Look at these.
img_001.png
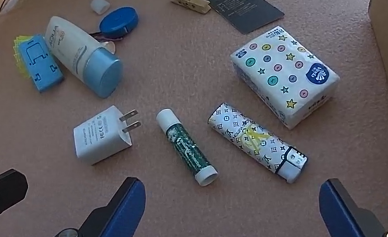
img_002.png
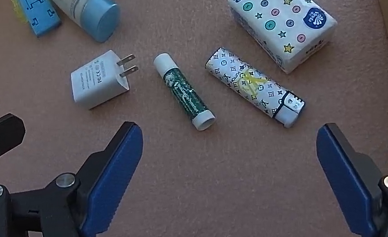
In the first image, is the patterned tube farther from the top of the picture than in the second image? Yes.
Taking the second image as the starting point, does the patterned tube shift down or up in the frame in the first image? Down.
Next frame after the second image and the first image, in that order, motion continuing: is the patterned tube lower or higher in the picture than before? Lower.
